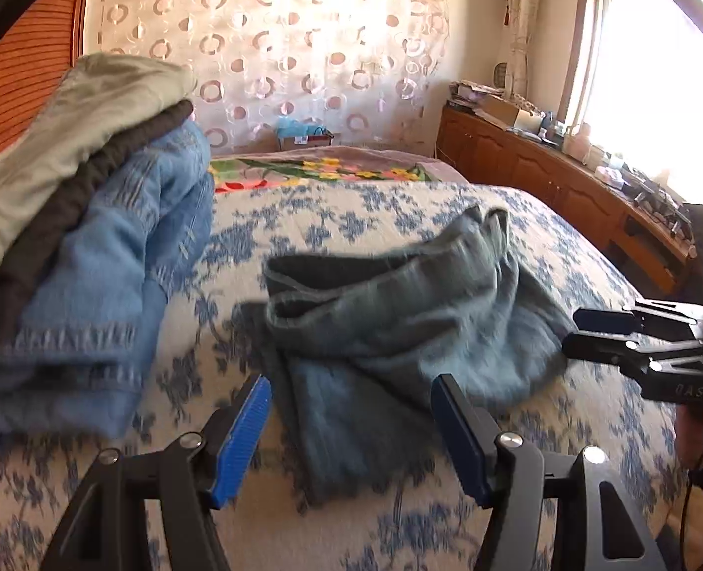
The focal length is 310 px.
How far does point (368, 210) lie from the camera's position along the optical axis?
1.047ft

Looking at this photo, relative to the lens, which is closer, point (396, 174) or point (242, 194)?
point (242, 194)

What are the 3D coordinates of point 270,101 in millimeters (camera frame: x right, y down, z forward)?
(-505, -1155, 1611)

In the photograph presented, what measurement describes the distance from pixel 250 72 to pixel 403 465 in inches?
78.94

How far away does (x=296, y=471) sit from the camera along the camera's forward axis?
0.12 m

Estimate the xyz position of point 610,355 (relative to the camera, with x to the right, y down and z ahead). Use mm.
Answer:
(156, 40, 130)

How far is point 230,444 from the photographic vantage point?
0.07 meters

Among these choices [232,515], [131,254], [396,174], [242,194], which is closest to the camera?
[232,515]

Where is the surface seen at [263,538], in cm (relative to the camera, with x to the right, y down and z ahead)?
(-3.9, 11.1, 9.6)

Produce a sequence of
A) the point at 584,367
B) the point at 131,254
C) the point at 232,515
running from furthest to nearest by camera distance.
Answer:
1. the point at 584,367
2. the point at 131,254
3. the point at 232,515

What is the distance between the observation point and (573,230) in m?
0.38

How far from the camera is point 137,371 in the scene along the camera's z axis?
127mm

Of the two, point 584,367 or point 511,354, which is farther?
point 584,367

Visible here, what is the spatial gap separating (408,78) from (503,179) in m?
0.92

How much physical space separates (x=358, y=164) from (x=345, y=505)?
1256 millimetres

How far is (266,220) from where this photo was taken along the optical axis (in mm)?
287

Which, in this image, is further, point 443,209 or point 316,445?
point 443,209

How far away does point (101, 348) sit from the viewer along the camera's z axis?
9.4 cm

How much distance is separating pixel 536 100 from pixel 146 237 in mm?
2262

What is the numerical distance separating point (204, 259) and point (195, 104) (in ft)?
6.02

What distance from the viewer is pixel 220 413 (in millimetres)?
83

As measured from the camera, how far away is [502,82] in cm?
166.7

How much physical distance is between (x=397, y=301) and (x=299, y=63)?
6.419ft
